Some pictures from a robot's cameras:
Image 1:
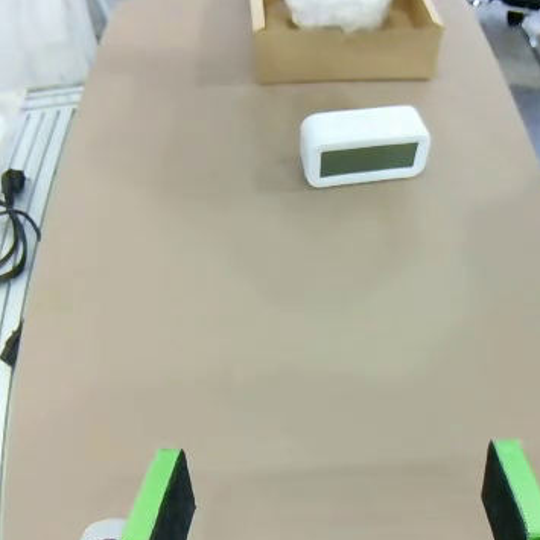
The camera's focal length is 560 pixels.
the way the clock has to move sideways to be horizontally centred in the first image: left.
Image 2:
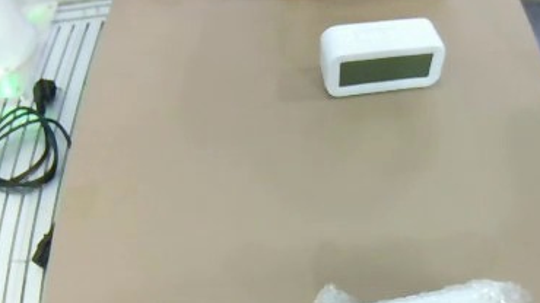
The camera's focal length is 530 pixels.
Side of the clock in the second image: right.
